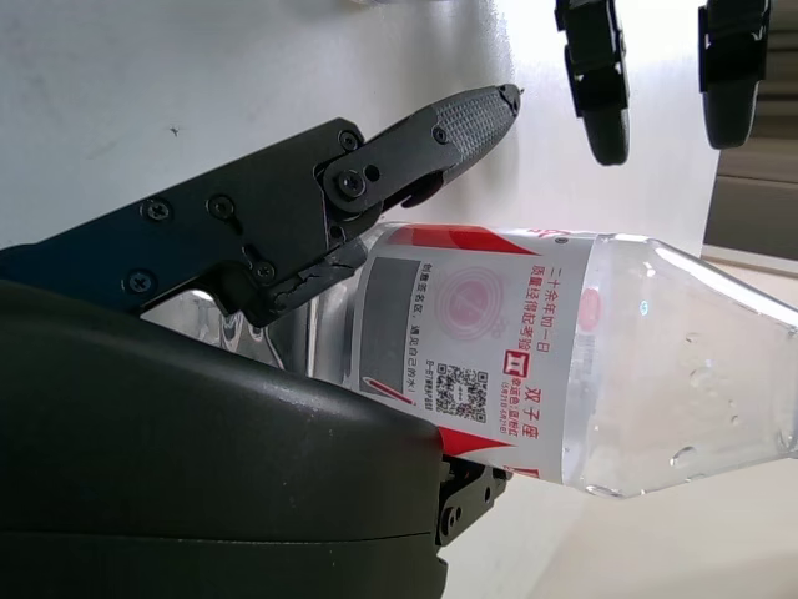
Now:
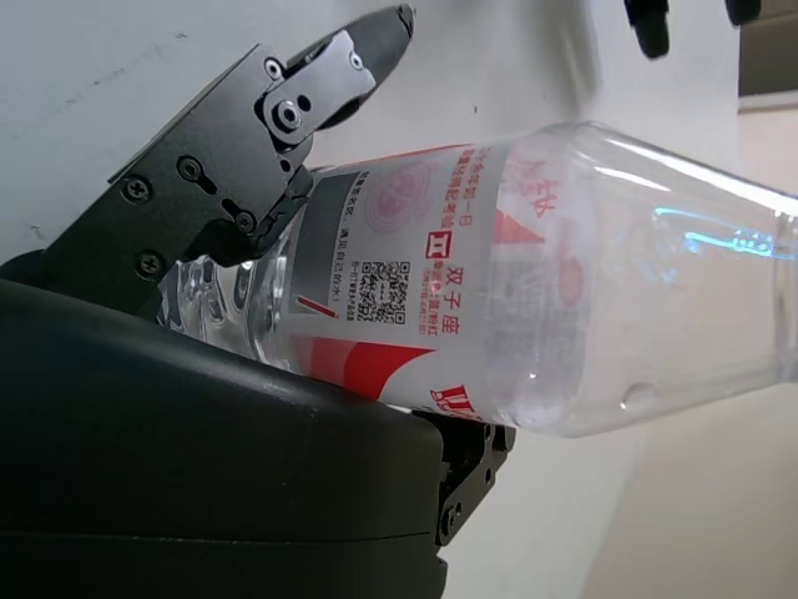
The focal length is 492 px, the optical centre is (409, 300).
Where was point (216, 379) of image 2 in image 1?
on the gripper
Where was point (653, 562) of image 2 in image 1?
out of view
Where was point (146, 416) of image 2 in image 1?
on the gripper
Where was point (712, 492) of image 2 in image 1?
out of view
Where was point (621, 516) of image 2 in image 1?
out of view
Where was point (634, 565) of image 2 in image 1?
out of view
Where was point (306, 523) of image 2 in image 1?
on the gripper
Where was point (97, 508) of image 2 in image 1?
on the gripper
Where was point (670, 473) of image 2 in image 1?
out of view
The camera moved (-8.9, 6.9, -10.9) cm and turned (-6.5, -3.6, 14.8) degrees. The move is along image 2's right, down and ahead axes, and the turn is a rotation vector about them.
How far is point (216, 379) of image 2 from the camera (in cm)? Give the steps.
Same point in image 1: it moves with the camera, so can't triangulate
Depth ≈ 5.8 cm
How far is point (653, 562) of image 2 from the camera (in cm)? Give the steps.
Same point in image 1: out of view, so can't triangulate
Depth ≈ 64.6 cm
